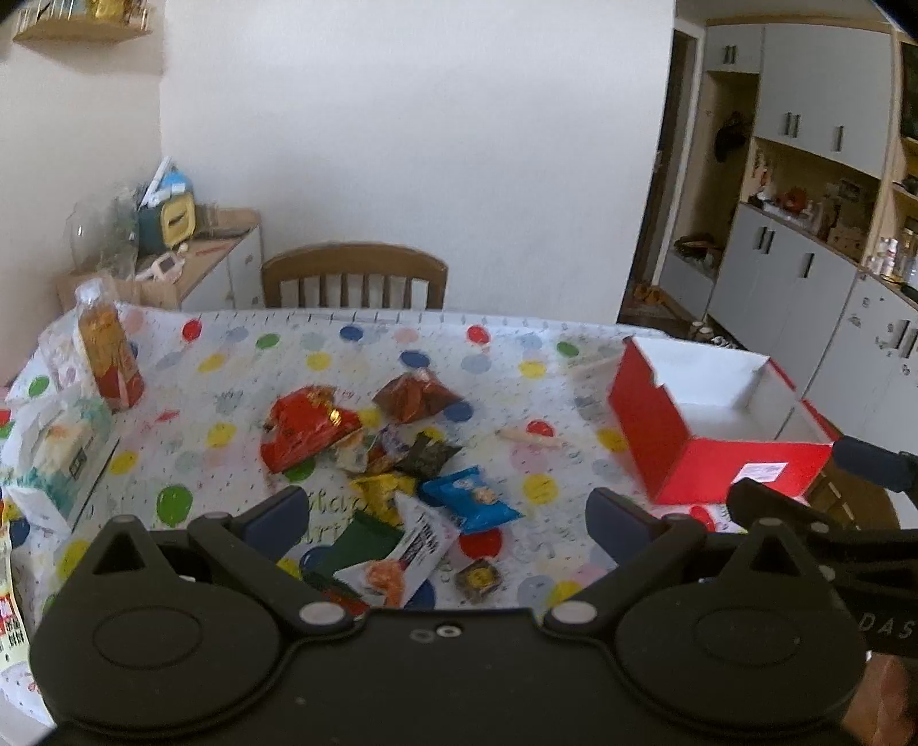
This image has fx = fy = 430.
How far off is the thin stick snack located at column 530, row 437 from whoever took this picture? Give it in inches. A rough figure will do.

20in

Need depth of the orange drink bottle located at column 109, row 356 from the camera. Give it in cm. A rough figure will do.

43cm

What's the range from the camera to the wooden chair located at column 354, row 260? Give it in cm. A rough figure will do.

97cm

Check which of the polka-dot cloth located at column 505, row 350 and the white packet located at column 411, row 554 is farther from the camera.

the polka-dot cloth

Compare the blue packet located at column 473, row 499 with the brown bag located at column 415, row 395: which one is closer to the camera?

the blue packet

